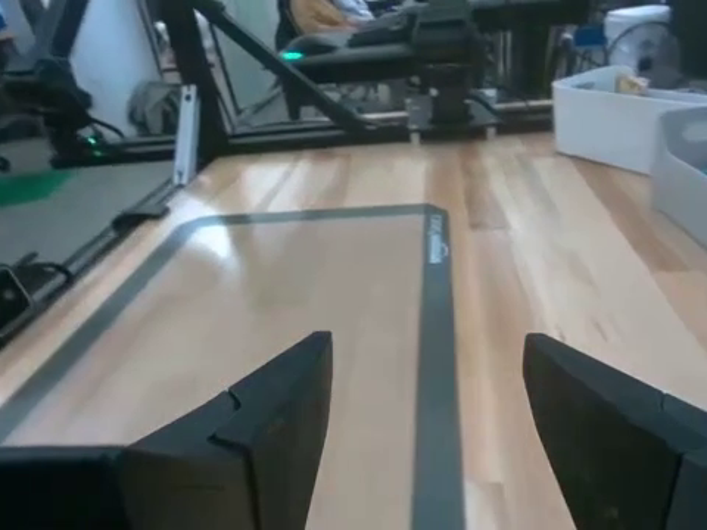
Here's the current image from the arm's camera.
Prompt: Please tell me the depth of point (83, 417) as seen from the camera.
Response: Relative to the camera, point (83, 417) sits at a depth of 30 centimeters.

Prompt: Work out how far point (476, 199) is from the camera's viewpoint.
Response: Along the camera's viewing axis, point (476, 199) is 50 centimeters out.

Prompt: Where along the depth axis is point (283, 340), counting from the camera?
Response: The distance between the lens and point (283, 340) is 34 centimeters.

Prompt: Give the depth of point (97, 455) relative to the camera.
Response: The distance between the lens and point (97, 455) is 4 centimeters.

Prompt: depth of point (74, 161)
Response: The estimated depth of point (74, 161) from the camera is 79 centimeters.

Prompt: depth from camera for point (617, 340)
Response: The distance from the camera to point (617, 340) is 29 centimeters.

